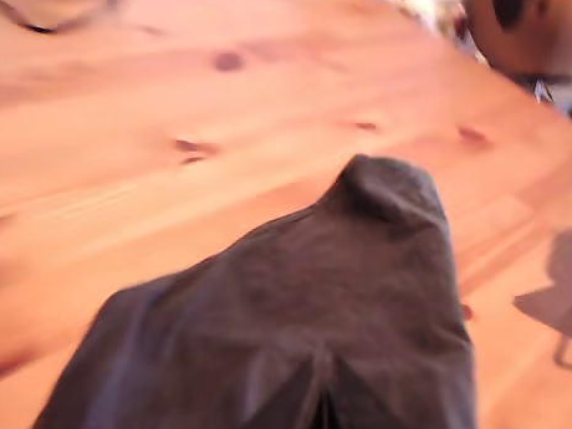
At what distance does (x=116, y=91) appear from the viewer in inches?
17.44

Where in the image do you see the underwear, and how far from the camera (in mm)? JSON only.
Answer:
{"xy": [309, 281], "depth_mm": 325}

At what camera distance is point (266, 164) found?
0.418 m

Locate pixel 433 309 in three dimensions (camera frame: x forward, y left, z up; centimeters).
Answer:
(32.3, -8.6, -5.5)

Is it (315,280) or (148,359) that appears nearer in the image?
(148,359)

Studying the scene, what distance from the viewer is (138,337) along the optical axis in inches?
10.77

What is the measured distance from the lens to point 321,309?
0.311m

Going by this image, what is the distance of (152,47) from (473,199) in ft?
0.996

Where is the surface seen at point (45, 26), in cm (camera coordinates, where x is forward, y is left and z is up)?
(49.0, 19.8, 15.5)

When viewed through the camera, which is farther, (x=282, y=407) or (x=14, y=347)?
(x=14, y=347)

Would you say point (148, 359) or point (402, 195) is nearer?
point (148, 359)

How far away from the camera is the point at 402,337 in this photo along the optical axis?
305 millimetres

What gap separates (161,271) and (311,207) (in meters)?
0.120

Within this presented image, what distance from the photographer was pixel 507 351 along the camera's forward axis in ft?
1.089

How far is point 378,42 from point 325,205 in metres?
0.329

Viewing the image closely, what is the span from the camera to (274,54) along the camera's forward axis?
1.836 ft

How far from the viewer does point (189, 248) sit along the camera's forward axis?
336 millimetres

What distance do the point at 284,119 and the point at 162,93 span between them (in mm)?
98
